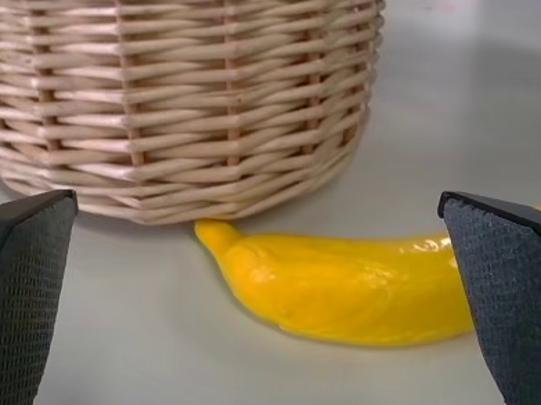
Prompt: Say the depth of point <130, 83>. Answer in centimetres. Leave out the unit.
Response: 17.6

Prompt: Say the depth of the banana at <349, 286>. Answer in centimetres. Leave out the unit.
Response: 17.3

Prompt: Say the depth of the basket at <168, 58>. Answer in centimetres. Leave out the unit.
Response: 17.6

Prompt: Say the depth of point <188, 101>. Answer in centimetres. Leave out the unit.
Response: 18.4

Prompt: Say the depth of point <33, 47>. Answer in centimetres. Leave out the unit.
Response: 17.5

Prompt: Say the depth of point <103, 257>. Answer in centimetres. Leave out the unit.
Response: 20.6

